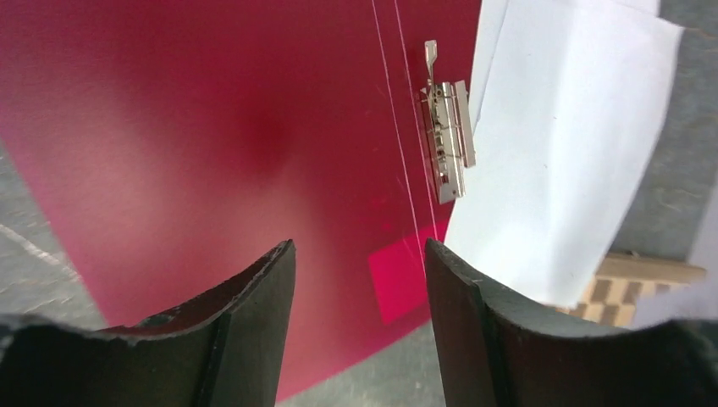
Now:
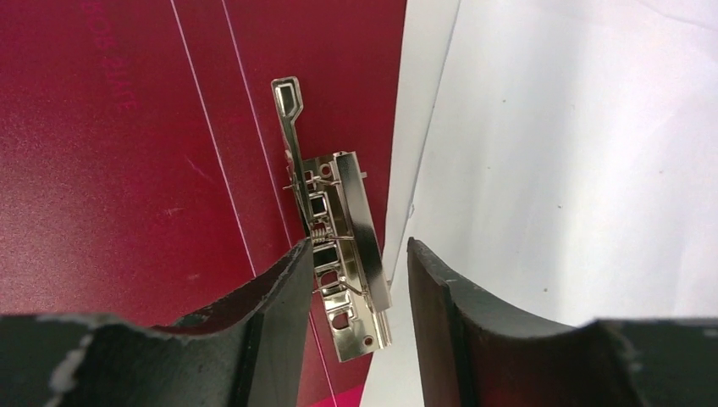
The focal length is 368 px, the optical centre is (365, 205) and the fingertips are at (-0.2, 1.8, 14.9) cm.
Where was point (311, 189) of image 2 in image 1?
[436, 102]
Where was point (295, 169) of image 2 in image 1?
[431, 88]
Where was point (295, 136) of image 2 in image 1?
[432, 70]
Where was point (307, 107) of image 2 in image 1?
[438, 56]
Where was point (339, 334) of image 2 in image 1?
[441, 187]
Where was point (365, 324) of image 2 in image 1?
[453, 182]
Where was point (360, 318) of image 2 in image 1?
[453, 176]
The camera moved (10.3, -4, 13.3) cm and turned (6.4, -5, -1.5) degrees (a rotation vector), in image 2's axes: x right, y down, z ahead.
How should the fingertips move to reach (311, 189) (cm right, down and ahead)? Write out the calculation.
Match in image 1: (436, 102)
Lens distortion: small
Corrected for the turn = (436, 102) rotated by (-6.4, 5, 1.5) degrees = (470, 146)
Disparity in x = 470 − 311 = 159 px
Pixels from centre = 470 − 365 = 105 px
Depth = (focal length × move right − pixels from centre × move ahead) / disparity = (368 × 10.3 − 105 × 13.3) / 159 = (3790.4 − 1396.5) / 159 = 2393.9 / 159 = 15.1 cm
Right of the camera = (x − centre x) × depth / focal length = (311 − 365) × 15.1 / 368 = -2.2 cm
Down from the camera = (y − centre y) × depth / focal length = (189 − 205) × 15.1 / 368 = -0.7 cm
Offset = (right, down, depth) − fingertips = (-2.2, -0.7, 15.1) − (-0.2, 1.8, 14.9) = (-2.0, -2.5, 0.2) cm
Is that point where the fingertips would close? no
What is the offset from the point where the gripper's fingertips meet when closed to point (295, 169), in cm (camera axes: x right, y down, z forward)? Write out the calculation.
Match in image 1: (431, 88)
Lens distortion: small
Corrected for the turn = (431, 88) rotated by (-6.4, 5, 1.5) degrees = (465, 132)
Disparity in x = 465 − 295 = 170 px
Pixels from centre = 465 − 365 = 100 px
Depth = (focal length × move right − pixels from centre × move ahead) / disparity = (368 × 10.3 − 100 × 13.3) / 170 = (3790.4 − 1330) / 170 = 2460.4 / 170 = 14.5 cm
Right of the camera = (x − centre x) × depth / focal length = (295 − 365) × 14.5 / 368 = -2.8 cm
Down from the camera = (y − centre y) × depth / focal length = (169 − 205) × 14.5 / 368 = -1.4 cm
Offset = (right, down, depth) − fingertips = (-2.8, -1.4, 14.5) − (-0.2, 1.8, 14.9) = (-2.6, -3.2, -0.4) cm
Is that point where the fingertips would close? no
